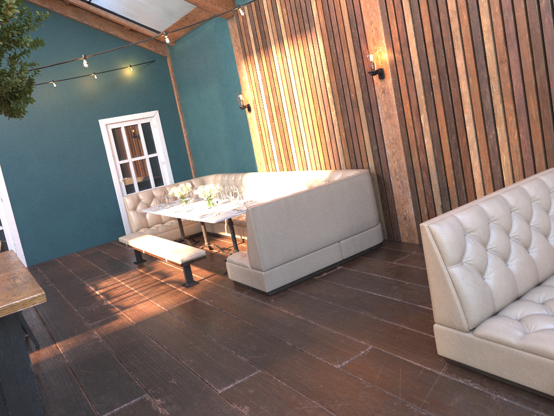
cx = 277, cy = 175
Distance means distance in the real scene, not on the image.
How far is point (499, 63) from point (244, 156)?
15.2 feet

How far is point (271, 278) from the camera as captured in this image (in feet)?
14.6

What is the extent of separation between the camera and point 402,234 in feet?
17.3

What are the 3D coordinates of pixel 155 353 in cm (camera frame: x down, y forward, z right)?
(139, 373, -95)

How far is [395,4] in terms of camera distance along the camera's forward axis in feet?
15.2

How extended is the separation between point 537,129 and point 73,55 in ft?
24.7

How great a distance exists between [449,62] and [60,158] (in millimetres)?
6708

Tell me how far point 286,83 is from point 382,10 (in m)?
1.88

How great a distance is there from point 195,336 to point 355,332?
1.33 m

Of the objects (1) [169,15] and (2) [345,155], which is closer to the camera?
(2) [345,155]

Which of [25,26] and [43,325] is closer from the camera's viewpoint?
[25,26]

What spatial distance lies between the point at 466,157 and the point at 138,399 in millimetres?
3348

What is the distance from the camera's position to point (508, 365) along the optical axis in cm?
245

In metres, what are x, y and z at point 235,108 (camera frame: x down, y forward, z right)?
(-1.09, 7.75, -0.67)

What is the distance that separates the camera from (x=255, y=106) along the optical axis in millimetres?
7122

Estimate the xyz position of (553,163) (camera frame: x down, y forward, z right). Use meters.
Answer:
(-0.10, 3.76, 2.17)

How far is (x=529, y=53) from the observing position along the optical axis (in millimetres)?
3717

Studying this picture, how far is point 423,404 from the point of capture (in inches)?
98.4

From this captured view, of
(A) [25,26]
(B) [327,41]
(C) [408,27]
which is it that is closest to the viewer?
(A) [25,26]

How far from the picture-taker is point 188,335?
3955 millimetres

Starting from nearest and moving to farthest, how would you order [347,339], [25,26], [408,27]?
[25,26], [347,339], [408,27]

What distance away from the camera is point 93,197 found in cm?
862

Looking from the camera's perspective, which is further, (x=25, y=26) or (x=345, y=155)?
(x=345, y=155)
